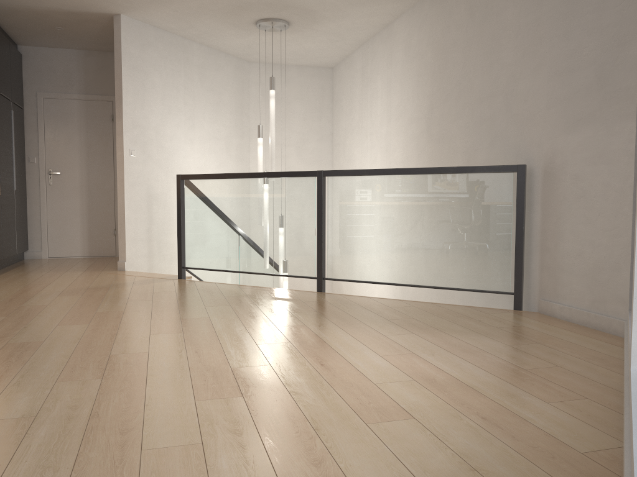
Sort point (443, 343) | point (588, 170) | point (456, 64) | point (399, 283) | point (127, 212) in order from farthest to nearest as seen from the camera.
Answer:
point (127, 212), point (456, 64), point (399, 283), point (588, 170), point (443, 343)

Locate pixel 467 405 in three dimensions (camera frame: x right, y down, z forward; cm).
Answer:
(55, 61, 203)

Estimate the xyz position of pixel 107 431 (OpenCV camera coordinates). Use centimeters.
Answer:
(-68, 63, 179)

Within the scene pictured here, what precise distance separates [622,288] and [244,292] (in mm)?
2722

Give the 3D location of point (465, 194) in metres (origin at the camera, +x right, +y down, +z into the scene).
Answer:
(1.05, -0.31, 3.95)

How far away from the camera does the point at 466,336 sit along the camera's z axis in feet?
10.0

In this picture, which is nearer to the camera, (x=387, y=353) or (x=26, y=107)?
(x=387, y=353)

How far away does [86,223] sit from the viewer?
728 centimetres

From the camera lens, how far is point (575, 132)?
339 cm

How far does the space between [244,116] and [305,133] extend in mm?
913

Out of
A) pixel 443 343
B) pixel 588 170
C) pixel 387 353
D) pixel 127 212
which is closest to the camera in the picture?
pixel 387 353

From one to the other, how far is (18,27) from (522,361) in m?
6.37

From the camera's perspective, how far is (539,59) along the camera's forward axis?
370 cm

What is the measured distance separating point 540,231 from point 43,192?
6085 millimetres

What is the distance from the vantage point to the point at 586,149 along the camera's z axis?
130 inches

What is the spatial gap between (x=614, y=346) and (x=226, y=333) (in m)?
2.07

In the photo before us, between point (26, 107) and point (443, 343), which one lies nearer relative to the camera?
point (443, 343)

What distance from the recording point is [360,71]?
6963 millimetres

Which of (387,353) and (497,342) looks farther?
(497,342)

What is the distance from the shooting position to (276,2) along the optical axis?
542cm

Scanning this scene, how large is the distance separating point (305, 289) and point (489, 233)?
457 cm

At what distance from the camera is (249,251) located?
4910 mm

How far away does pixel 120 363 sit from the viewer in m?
2.55
